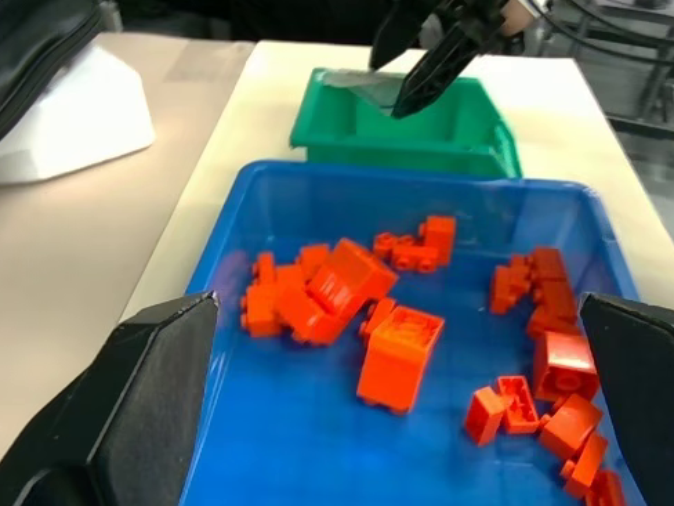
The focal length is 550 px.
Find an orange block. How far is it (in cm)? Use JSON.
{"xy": [403, 340], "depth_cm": 28.0}
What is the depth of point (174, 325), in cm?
8.0
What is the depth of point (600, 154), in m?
0.497
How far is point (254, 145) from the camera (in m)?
0.478
